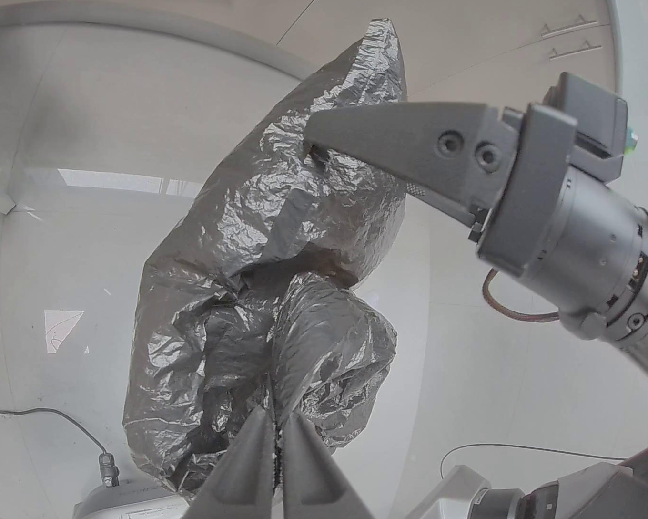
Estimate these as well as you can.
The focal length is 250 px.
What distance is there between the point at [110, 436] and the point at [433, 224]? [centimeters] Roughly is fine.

approx. 121 centimeters

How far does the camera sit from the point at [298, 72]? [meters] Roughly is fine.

approx. 0.60 meters

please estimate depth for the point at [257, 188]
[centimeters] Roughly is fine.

approx. 9 centimeters

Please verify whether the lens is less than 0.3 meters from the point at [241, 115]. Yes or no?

no

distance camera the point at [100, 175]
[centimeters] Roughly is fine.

approx. 32 centimeters

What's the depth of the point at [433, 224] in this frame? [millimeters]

approx. 1011 millimeters

